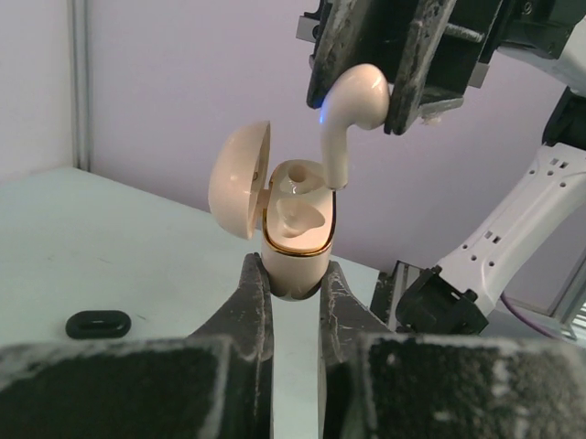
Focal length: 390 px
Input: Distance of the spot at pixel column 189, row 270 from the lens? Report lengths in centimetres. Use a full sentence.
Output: Along the camera's viewing axis, the spot at pixel column 189, row 270 is 61.1 cm out.
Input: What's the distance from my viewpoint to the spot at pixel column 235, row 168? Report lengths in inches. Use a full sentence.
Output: Along the camera's viewing axis, the spot at pixel column 235, row 168 is 4.4 in out.
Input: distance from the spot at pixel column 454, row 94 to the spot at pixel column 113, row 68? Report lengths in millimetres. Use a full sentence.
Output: The 3D distance between the spot at pixel column 454, row 94 and the spot at pixel column 113, row 68 comes to 823 mm.
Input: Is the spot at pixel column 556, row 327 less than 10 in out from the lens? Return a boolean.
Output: False
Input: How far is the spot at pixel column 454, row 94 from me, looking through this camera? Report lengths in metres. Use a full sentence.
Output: From the lens, the spot at pixel column 454, row 94 is about 0.143 m away.
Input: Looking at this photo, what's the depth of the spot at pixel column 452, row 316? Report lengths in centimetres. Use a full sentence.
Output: Along the camera's viewing axis, the spot at pixel column 452, row 316 is 38.7 cm out.
